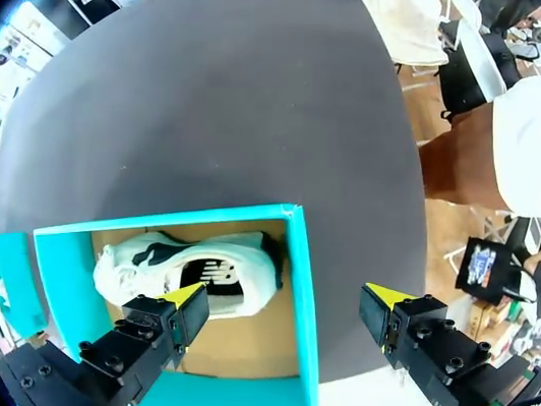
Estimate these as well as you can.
### The spot at column 127, row 184 or the spot at column 300, row 245: which one is farther away from the camera?
spot at column 127, row 184

### What is the depth value of the spot at column 276, row 229, in inches? Round it. Leave out the unit.
11

### At what distance from the camera does the spot at column 195, row 215 appear, in inches? Round it. Leave out the unit.
6

### nearer the camera? the spot at column 192, row 54 or the spot at column 387, row 33
spot at column 192, row 54

### What's the depth of the spot at column 306, row 100 in this frame, in inches? Round it. Leave out the unit.
12

